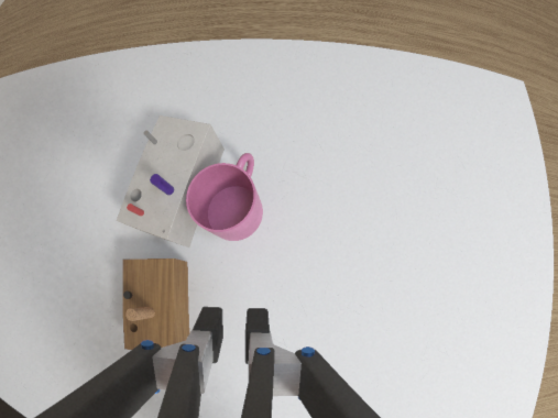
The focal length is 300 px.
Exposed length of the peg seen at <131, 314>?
5 centimeters

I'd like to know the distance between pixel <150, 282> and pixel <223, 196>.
16 centimeters

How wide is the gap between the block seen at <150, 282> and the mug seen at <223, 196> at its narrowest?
5 centimeters

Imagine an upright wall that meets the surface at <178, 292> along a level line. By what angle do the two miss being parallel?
1°

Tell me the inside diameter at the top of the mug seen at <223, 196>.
8 centimeters

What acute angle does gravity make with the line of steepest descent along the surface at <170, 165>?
90°

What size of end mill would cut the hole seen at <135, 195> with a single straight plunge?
2 centimeters

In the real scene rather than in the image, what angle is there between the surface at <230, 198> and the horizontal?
0°

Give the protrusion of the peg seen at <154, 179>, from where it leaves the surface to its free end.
4 centimeters

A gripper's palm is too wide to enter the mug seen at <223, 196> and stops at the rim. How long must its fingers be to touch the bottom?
8 centimeters

